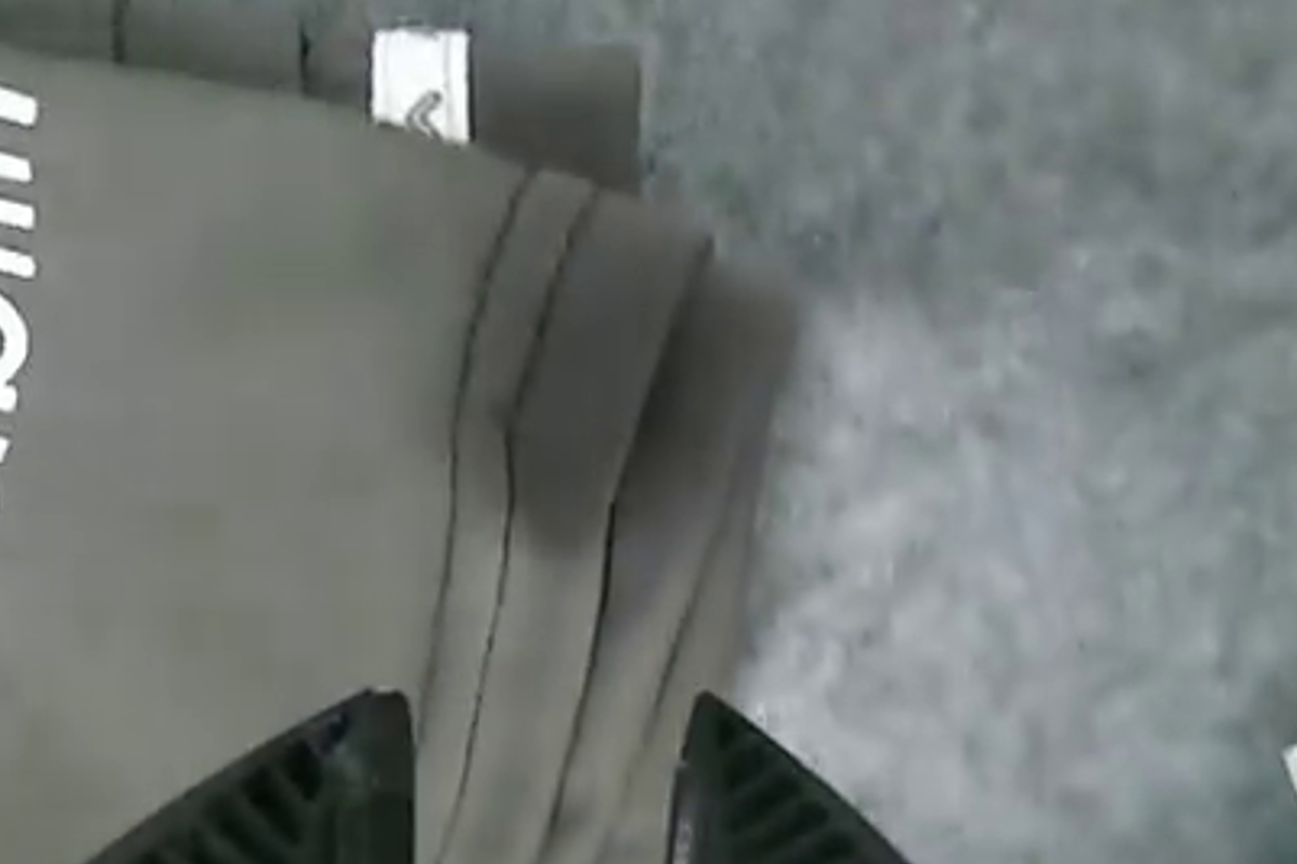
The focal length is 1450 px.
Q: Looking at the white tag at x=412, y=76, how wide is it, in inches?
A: Maybe 0.5 inches.
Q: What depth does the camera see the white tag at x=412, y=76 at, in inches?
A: The camera is 6.6 inches from the white tag at x=412, y=76.
